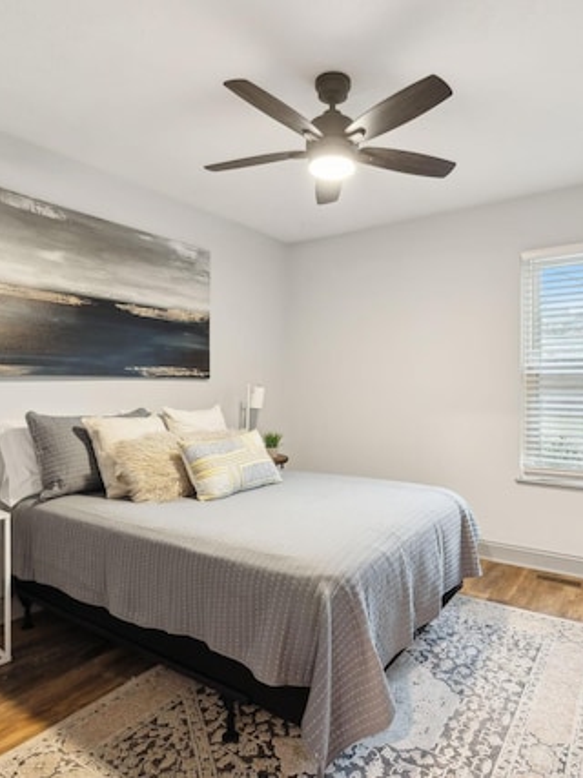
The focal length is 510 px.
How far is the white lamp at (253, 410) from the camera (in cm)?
418.2
